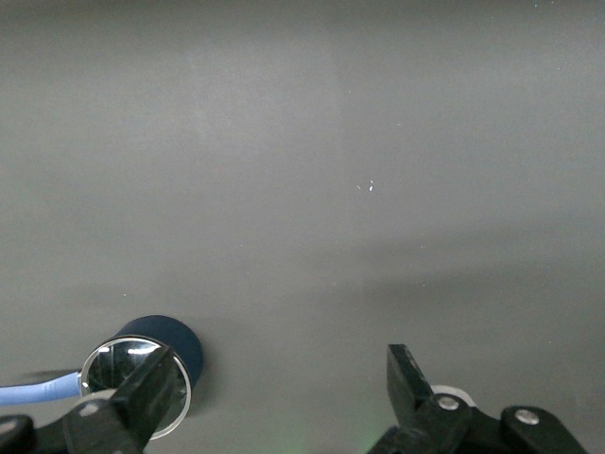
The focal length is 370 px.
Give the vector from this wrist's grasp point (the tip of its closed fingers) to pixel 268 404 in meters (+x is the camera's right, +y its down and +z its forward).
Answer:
(-0.056, 0.251, 0.495)

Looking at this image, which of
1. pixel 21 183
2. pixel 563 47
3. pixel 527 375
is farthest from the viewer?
pixel 527 375

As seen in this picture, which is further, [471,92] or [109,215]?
[109,215]

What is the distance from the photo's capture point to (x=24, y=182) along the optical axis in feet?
1.917

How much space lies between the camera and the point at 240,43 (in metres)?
0.534

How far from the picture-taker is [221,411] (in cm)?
66.5

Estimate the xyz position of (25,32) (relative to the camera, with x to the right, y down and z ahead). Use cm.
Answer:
(-41.2, -29.2, 53.8)

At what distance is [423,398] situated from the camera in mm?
114

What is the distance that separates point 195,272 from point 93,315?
0.201m

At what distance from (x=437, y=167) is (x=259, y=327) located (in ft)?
1.285

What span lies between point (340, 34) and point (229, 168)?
25.8 centimetres

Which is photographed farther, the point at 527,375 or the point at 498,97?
the point at 527,375

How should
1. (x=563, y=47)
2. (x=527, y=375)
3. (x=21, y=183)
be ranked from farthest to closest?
1. (x=527, y=375)
2. (x=21, y=183)
3. (x=563, y=47)

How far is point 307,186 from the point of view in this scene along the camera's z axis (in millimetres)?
576

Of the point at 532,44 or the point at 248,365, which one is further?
the point at 248,365

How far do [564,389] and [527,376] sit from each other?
0.230 feet

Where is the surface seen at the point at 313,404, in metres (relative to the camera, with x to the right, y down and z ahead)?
(0.014, 0.312, 0.657)

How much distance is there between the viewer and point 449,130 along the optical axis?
1.817ft

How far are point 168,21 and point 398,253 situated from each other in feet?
1.624

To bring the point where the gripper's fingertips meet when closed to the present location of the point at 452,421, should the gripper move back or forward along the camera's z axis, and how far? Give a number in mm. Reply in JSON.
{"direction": "back", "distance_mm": 67}

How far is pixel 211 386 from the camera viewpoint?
0.655 metres

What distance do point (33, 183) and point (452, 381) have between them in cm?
77.8

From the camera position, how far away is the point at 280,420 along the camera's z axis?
2.184ft

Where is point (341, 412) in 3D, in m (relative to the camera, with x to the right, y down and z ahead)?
(0.065, 0.329, 0.659)

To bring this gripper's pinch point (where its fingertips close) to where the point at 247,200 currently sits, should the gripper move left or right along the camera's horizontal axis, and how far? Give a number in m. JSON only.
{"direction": "left", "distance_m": 0.082}

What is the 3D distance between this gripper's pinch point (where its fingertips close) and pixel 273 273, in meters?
0.445

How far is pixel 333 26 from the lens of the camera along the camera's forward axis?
52.7cm
